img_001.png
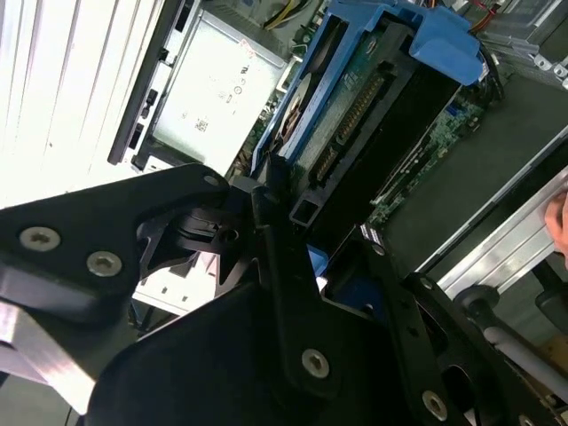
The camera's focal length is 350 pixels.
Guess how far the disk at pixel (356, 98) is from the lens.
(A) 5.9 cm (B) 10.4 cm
B
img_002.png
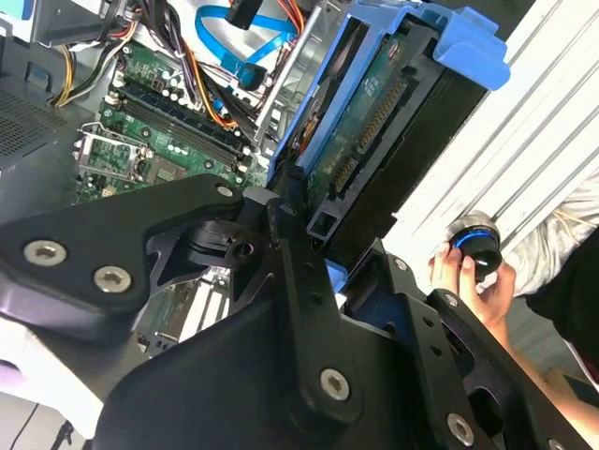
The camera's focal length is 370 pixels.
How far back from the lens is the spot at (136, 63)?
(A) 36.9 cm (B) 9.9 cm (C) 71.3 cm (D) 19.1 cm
A
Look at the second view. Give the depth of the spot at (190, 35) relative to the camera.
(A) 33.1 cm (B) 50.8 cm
A
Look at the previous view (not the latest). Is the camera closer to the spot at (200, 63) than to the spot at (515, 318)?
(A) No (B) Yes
B
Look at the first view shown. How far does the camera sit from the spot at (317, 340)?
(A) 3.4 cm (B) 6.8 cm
B
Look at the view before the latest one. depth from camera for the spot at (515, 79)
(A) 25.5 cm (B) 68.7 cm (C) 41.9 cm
C
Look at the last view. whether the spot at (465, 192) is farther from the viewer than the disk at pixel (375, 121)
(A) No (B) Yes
B
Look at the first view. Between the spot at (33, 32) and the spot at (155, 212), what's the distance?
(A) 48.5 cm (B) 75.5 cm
A
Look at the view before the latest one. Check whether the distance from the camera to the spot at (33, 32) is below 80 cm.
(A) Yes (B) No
A
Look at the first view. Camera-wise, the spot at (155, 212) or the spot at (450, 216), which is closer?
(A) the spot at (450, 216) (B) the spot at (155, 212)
B
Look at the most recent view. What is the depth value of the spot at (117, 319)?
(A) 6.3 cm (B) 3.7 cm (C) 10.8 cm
A
